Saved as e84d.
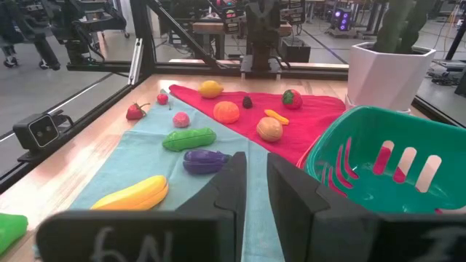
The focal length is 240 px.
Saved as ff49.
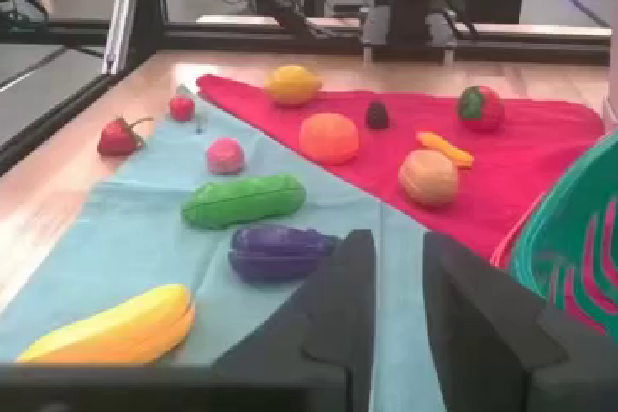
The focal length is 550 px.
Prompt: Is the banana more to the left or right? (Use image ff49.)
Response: left

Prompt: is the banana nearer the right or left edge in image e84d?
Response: left

